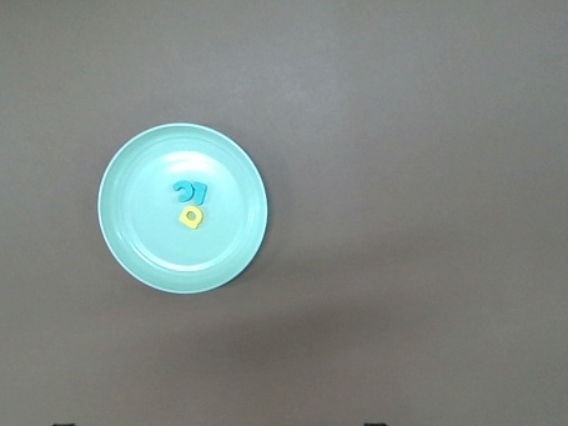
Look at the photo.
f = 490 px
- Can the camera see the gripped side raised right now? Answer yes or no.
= no
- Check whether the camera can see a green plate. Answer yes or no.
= yes
